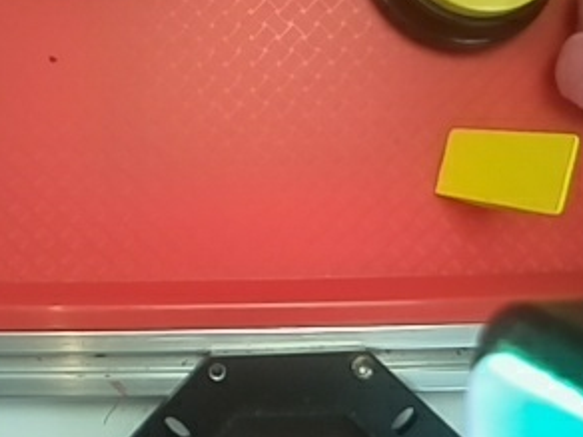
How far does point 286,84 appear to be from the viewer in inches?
11.58

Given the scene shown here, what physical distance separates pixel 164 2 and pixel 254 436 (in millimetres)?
188

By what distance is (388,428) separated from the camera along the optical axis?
282 mm

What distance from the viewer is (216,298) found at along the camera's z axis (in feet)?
0.95

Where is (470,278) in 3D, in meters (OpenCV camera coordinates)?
(0.080, 0.027, 0.305)

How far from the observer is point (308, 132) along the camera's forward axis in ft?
0.97

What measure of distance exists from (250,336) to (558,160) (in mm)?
143

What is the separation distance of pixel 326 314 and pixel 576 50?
0.15m

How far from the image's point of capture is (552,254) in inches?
12.23

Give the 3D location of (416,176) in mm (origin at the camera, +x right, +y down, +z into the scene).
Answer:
(56, -19, 302)

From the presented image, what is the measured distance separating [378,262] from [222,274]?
0.07m

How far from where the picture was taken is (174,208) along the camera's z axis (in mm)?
291

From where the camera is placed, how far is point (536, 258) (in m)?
0.31

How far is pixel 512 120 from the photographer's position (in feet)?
1.00

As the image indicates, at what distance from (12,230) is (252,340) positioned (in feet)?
0.38

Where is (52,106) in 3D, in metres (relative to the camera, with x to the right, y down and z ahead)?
(-0.106, -0.049, 0.283)

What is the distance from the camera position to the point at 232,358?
0.28 metres
